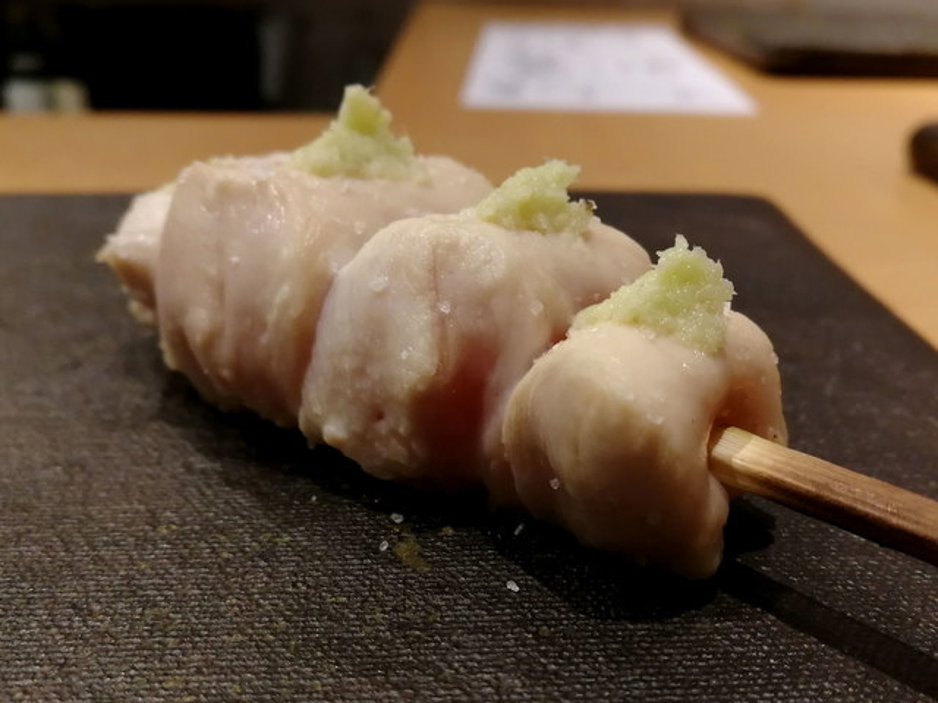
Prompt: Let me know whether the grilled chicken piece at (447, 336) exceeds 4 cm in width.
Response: no

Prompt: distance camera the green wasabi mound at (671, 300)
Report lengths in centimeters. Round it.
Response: The green wasabi mound at (671, 300) lies at roughly 15 cm from the camera.

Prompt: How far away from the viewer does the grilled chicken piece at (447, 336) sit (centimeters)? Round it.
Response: The distance between the lens and the grilled chicken piece at (447, 336) is 15 cm.

